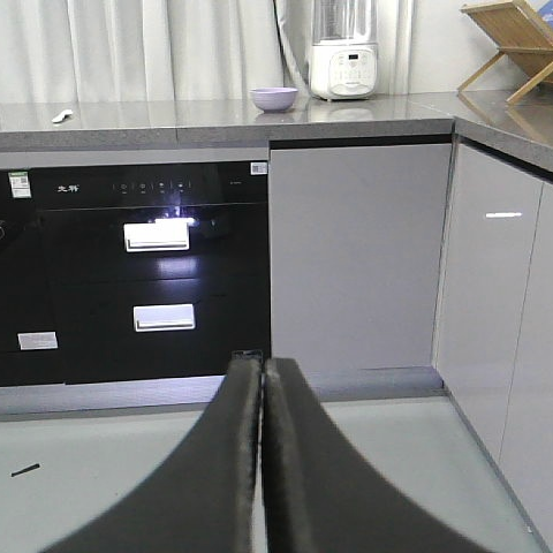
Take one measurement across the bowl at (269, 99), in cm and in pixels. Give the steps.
Actual size ≈ 11.2 cm
Edges: (252, 99), (294, 99)
Size in the image = 294 − 252 = 42 px
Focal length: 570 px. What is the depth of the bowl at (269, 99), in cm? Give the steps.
Depth = focal length × actual size ÷ size in the image = 570 × 11.2 ÷ 42 = 152.0 cm
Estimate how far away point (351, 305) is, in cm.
158.9
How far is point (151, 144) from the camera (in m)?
1.38
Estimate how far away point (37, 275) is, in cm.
149.8
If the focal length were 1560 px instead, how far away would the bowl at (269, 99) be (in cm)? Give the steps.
Depth = focal length × actual size ÷ size in the image = 1560 × 11.2 ÷ 42 = 416.0 cm
